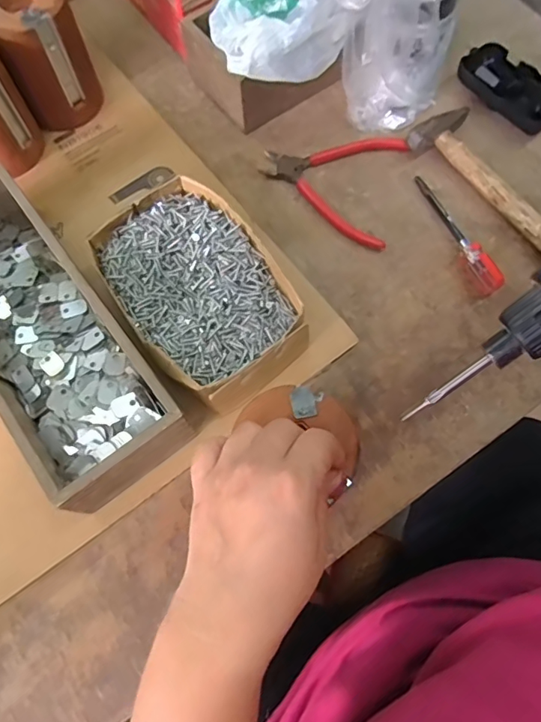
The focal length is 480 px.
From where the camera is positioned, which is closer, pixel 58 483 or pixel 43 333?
pixel 58 483

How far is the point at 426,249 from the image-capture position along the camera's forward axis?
1.484 ft

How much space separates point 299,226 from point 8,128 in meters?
0.276

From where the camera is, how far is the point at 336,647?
35.8cm

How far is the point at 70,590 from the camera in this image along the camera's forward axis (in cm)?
35.5

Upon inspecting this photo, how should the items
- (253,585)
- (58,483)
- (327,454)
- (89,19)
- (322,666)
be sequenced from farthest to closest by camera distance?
(89,19)
(322,666)
(58,483)
(327,454)
(253,585)

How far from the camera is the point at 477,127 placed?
49.9 centimetres

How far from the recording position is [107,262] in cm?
39.3

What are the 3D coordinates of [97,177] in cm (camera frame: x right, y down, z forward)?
(-16.9, -17.9, 48.3)

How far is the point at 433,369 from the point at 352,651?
230mm

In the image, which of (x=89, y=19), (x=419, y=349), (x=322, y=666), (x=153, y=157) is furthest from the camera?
(x=89, y=19)

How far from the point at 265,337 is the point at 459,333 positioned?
17.7 cm

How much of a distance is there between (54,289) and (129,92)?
9.91 inches

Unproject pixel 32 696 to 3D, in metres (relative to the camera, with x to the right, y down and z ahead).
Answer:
(-0.168, 0.238, 0.331)

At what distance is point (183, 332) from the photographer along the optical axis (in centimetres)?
37.1

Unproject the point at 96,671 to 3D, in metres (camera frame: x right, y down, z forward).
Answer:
(-0.125, 0.222, 0.336)

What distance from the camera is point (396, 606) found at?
0.337 meters

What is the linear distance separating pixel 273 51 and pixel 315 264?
0.569ft

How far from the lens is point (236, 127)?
20.04 inches

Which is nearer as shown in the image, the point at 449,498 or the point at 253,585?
the point at 253,585

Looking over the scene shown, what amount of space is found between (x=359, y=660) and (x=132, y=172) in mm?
466

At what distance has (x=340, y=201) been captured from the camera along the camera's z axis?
1.561ft
